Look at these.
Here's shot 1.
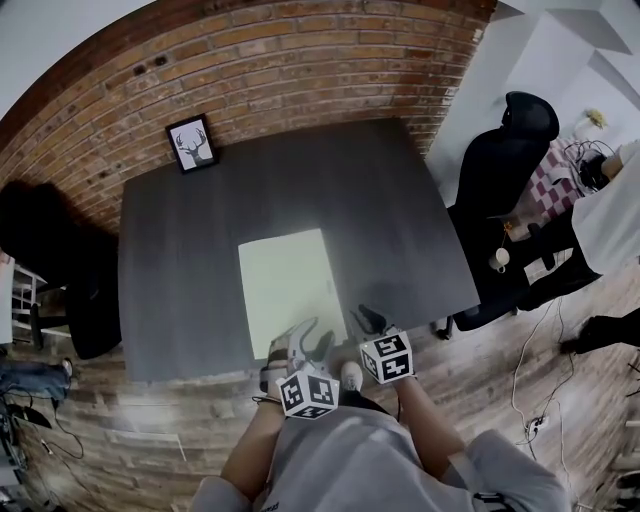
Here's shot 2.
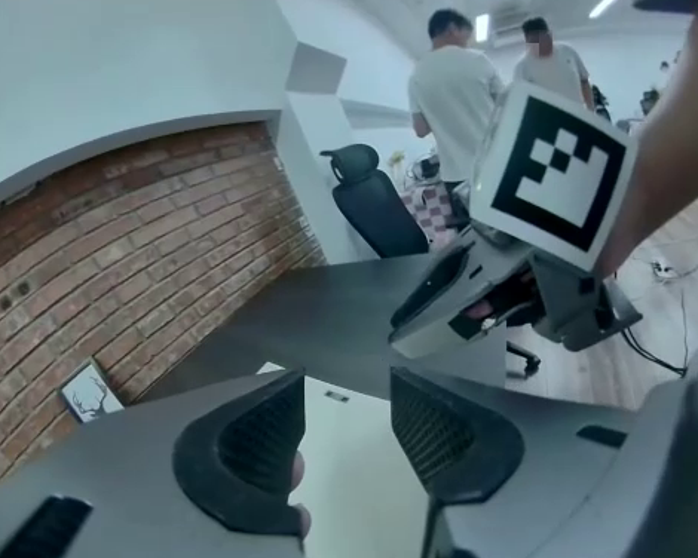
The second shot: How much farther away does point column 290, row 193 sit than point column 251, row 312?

28.1 cm

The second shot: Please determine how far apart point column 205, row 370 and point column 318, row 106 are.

114.8 cm

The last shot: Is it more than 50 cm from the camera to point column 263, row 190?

yes

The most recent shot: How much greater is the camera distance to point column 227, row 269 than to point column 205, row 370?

24.4 cm

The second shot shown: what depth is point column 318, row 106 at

87.8 cm

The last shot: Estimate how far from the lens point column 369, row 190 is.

85.9 cm

